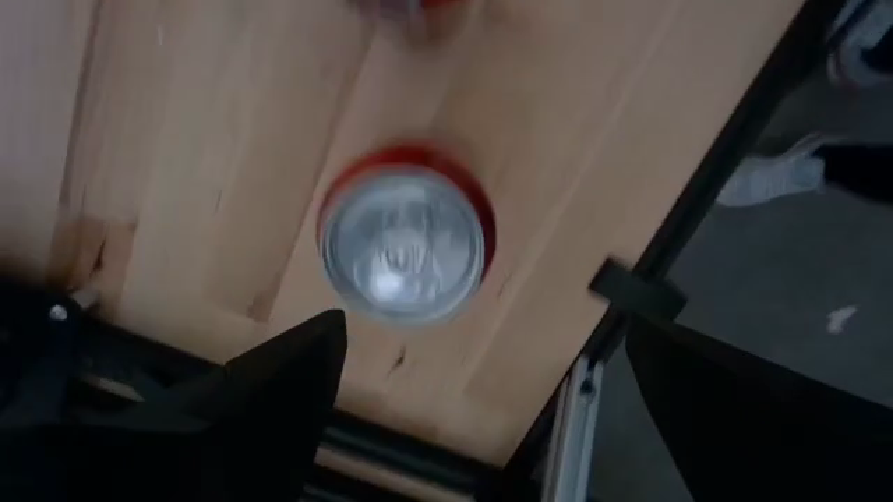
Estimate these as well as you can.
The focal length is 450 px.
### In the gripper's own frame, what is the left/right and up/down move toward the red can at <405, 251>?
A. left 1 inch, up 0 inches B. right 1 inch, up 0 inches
A

